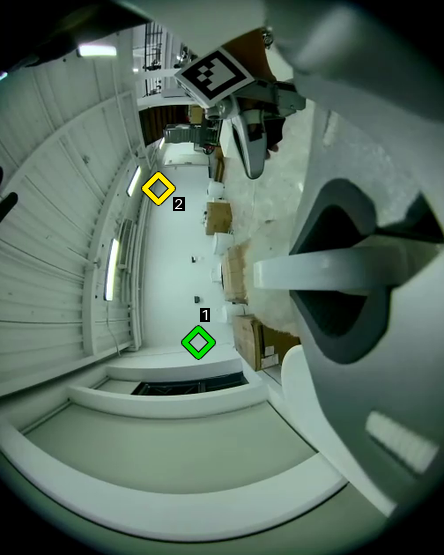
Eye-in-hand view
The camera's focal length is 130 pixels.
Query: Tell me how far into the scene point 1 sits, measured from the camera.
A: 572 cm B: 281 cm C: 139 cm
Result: B: 281 cm
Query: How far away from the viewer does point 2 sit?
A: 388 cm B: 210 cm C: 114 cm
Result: A: 388 cm
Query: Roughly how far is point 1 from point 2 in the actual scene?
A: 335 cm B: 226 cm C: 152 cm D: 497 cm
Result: D: 497 cm
